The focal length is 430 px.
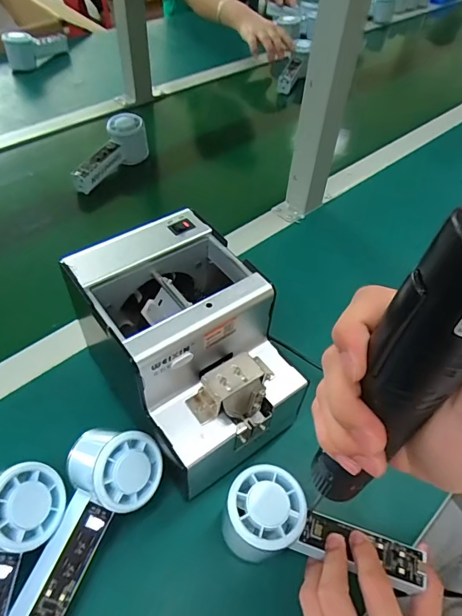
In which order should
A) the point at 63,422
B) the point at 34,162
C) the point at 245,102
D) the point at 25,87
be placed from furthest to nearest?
the point at 245,102 → the point at 25,87 → the point at 34,162 → the point at 63,422

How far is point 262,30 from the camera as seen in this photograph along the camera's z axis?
3.012 ft

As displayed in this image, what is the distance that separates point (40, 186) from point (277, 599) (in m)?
0.62

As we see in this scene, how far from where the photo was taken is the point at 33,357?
45.1cm

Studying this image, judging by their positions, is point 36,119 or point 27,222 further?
point 36,119

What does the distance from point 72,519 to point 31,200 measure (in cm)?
49.5

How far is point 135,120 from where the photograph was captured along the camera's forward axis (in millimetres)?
677

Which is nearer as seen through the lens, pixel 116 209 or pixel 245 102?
pixel 116 209

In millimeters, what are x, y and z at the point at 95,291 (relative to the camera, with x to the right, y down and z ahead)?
(-106, -13, 336)

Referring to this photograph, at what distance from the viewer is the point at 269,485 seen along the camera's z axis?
0.32m

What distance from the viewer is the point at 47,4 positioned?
109.7cm

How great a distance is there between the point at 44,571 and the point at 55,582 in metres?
0.01

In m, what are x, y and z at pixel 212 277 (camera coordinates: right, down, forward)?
(-0.018, -0.029, 0.421)

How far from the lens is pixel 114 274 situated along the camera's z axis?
33.9 centimetres

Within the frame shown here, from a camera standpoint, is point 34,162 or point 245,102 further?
point 245,102

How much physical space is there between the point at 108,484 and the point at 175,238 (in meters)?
0.20

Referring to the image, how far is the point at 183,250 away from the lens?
0.37 meters

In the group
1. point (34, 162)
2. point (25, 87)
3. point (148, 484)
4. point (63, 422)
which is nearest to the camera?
point (148, 484)

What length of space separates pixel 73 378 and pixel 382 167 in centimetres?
60.7

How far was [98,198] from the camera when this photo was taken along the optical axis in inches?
27.30

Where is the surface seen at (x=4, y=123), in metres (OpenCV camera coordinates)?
(-0.410, -0.333, 0.780)

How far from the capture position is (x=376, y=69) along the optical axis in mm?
1325

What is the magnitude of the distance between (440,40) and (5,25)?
4.894 ft
